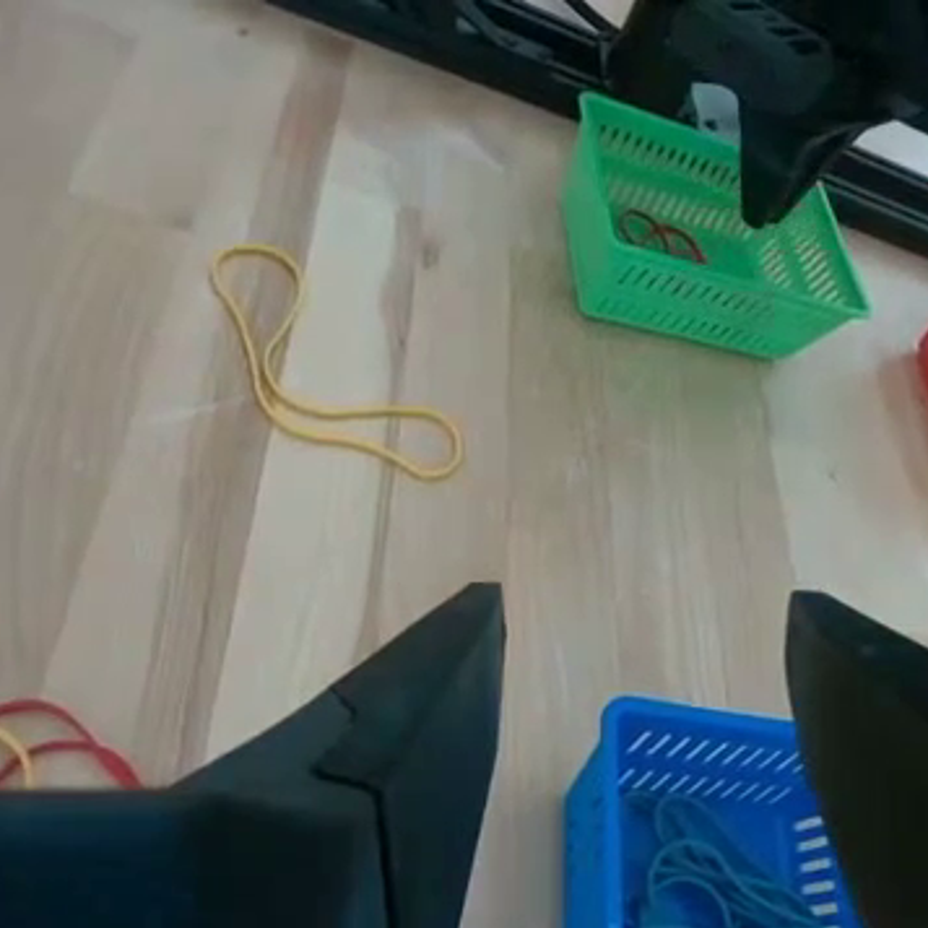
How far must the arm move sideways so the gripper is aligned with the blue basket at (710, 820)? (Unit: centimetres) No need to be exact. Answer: right by 4 cm
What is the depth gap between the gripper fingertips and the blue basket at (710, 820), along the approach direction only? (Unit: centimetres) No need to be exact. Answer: 14 cm
